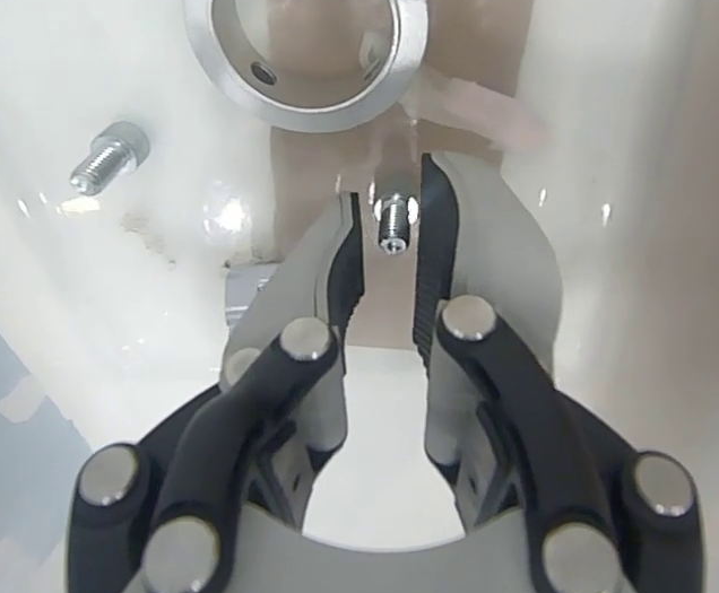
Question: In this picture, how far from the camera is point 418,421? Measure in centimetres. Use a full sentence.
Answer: The distance from the camera to point 418,421 is 22.3 centimeters.

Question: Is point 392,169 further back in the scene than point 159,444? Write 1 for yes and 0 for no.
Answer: 1

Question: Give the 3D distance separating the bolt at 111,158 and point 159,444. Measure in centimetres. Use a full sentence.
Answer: Going straight from the bolt at 111,158 to point 159,444 covers 7.9 centimeters.

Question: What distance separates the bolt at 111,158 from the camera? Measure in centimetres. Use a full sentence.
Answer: The distance from the camera to the bolt at 111,158 is 13.1 centimeters.

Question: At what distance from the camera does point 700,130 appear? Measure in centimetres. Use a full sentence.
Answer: As far as I can tell, point 700,130 is 12.0 centimeters from the camera.

